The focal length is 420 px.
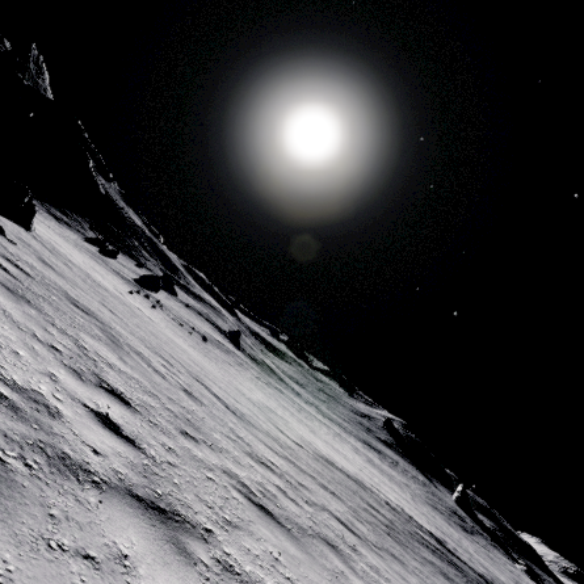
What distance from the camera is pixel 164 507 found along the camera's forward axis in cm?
335

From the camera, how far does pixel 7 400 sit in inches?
118

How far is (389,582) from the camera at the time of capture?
7.00 m

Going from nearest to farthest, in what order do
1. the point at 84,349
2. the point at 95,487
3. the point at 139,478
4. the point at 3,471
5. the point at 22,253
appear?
1. the point at 3,471
2. the point at 95,487
3. the point at 139,478
4. the point at 84,349
5. the point at 22,253

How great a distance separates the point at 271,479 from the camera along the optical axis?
735cm

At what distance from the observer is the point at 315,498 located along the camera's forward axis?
8.89 meters

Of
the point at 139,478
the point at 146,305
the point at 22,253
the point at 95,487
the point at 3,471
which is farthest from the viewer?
the point at 146,305

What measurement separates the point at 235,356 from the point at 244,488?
90.1 feet

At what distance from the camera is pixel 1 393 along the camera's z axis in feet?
9.95

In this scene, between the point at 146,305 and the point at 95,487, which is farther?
the point at 146,305

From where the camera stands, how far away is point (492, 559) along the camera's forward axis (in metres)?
37.9

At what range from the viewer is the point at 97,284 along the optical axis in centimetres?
1518

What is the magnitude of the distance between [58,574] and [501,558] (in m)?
56.7

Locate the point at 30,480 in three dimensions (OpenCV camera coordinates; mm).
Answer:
(-1440, 1042, 2389)

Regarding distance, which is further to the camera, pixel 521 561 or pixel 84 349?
pixel 521 561

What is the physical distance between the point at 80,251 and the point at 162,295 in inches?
500

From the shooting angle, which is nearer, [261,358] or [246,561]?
[246,561]

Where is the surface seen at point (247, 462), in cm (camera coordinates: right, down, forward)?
(-74, 286, 716)

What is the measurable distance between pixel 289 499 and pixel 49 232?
1961 cm

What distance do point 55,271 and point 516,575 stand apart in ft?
159

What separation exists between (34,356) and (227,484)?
8.64 ft

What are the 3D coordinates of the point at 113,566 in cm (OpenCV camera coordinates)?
(-93, 144, 227)

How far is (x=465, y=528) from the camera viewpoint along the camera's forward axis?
158 feet
